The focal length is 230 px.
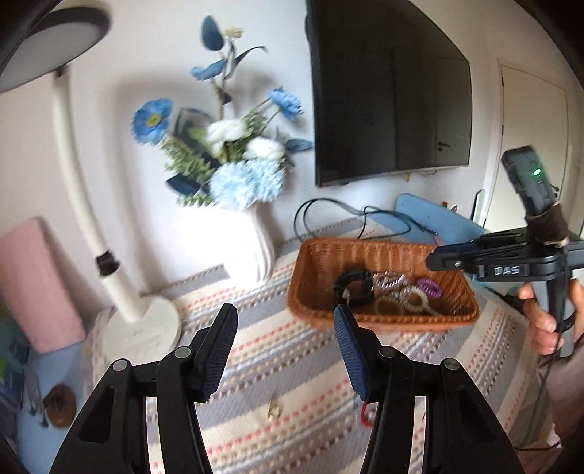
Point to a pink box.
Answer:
[32,284]

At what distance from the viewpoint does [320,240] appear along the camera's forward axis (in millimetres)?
414

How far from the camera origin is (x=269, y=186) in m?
0.301

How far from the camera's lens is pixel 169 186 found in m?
0.299

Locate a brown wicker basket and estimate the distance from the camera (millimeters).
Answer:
(318, 255), 417 millimeters

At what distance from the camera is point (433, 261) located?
19.5 centimetres

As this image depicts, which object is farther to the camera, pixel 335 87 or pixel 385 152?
pixel 385 152

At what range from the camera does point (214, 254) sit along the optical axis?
17.43 inches

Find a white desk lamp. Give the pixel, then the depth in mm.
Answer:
[142,328], 299 mm

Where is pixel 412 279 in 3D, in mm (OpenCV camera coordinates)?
(236, 58, 377)

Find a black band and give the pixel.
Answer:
[353,288]

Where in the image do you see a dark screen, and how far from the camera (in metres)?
(386,102), 0.364 metres

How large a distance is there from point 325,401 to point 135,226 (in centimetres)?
40.3

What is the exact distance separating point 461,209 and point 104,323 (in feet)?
6.287

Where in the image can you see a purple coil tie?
(429, 287)

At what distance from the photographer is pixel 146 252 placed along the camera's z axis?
0.364 m

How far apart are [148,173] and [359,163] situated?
0.384m

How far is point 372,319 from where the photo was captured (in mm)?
257

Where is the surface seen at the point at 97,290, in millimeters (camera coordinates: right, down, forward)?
(-373, 81, 319)

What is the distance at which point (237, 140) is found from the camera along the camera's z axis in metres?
0.310

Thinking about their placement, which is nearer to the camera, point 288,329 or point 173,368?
point 173,368

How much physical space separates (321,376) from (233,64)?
1.459 feet

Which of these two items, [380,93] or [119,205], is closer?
[119,205]
